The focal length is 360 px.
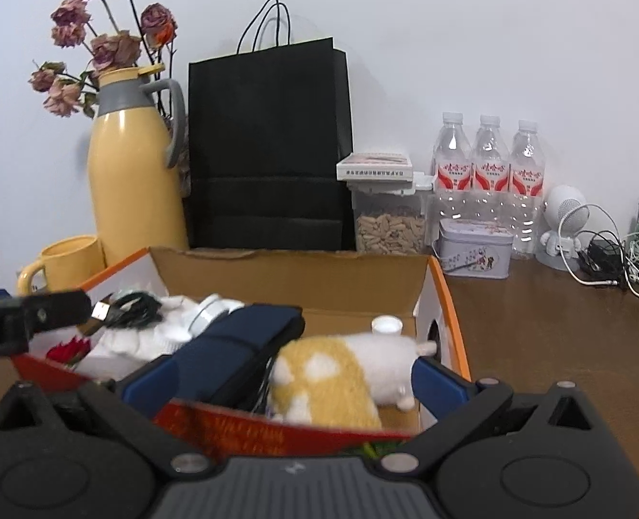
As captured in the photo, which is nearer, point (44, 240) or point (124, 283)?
point (124, 283)

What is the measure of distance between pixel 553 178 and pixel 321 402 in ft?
1.858

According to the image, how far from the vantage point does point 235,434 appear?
15.9cm

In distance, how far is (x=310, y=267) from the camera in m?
0.371

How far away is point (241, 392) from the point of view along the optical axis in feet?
0.660

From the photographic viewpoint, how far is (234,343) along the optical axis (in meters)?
0.229

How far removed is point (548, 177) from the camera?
0.515m

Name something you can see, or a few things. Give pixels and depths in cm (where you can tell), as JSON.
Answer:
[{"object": "yellow-and-white plush toy", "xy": [343, 369], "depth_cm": 21.2}, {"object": "navy pouch", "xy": [242, 345], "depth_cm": 22.8}, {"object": "tin", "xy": [475, 249], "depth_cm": 45.9}, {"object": "seed container", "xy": [391, 220], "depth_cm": 48.4}, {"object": "white bottle cap", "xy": [387, 325]}]

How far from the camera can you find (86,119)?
0.704 meters

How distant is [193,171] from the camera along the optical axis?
562 mm

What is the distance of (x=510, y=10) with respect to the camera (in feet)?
1.410

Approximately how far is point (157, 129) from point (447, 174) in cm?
43.3

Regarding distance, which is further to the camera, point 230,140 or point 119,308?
point 230,140

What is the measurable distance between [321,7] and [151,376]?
631 mm

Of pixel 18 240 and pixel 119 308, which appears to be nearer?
pixel 119 308

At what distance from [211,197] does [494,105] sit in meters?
0.500

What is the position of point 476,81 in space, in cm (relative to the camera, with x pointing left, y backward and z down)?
(-26.3, -49.8, -29.5)

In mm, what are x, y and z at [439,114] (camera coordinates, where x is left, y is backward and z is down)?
(-201, -537, -241)
